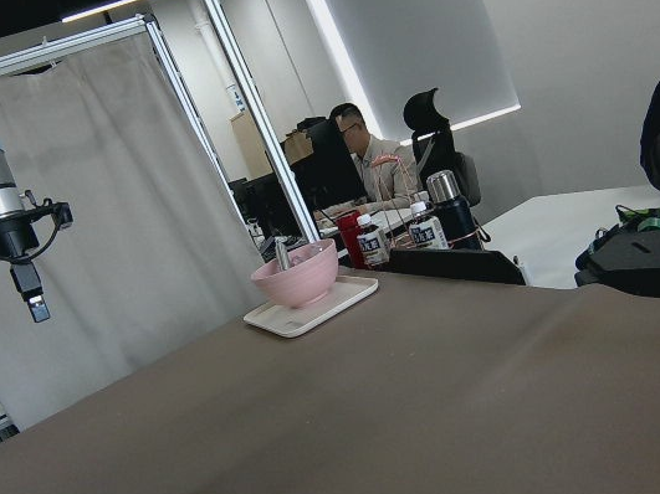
A string stretched from the point at [87, 183] to the point at [435, 242] would measure 1.2 m.
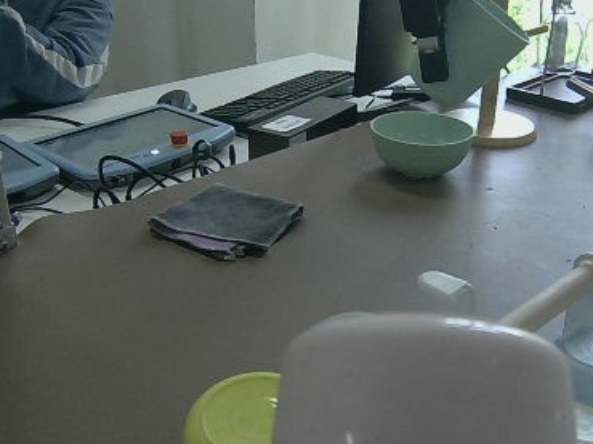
A string stretched from the point at [202, 361] to the point at [395, 181] would measure 0.4 m.
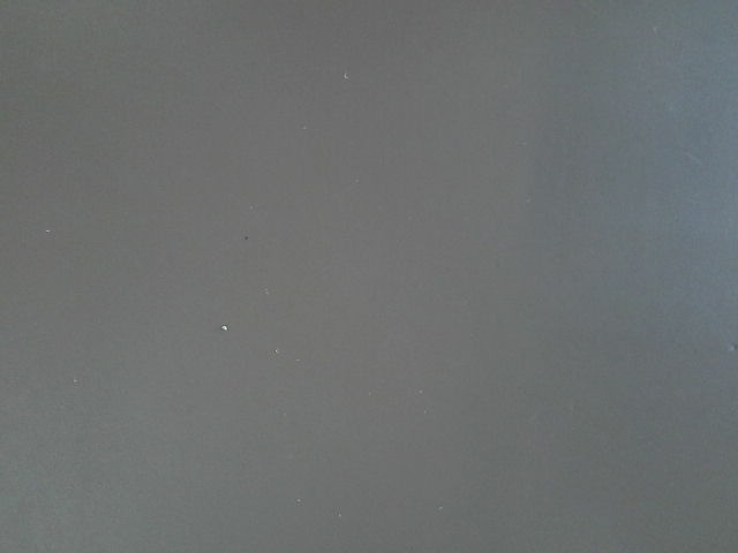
A string stretched from the point at [411, 230] to the point at [419, 519] would measure 0.2 m.
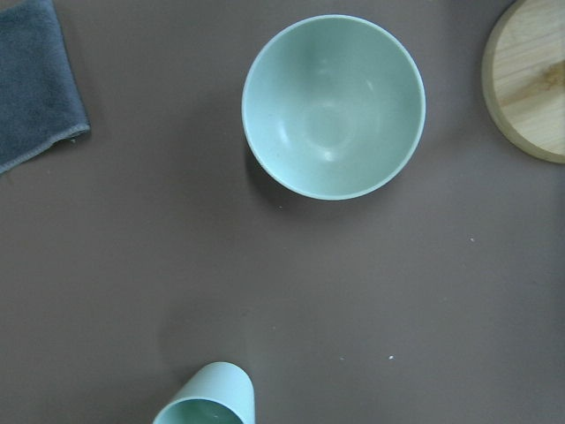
A string stretched from the point at [352, 136] to the point at [5, 215] would measure 0.3 m.
